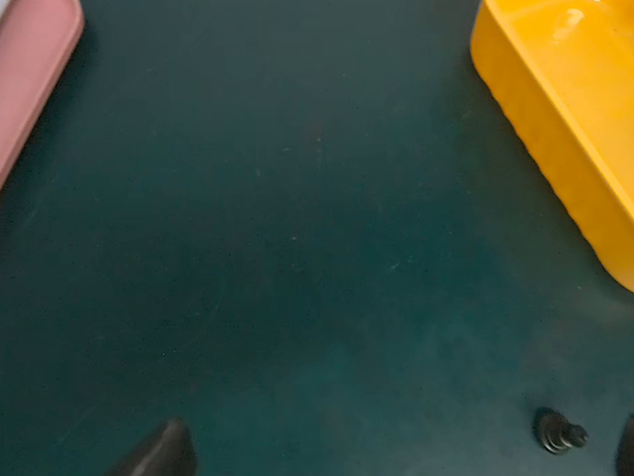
Pixel (x=145, y=307) appears at a camera distance of 267 mm.
Measured from the camera, pixel (x=393, y=459) is 240 mm away.
The straight-line distance between pixel (x=298, y=143) and pixel (x=29, y=279) is 155 mm.
Pixel (x=609, y=460) sits 234 mm from the camera.
Pixel (x=391, y=37) is at a depth of 319 mm.
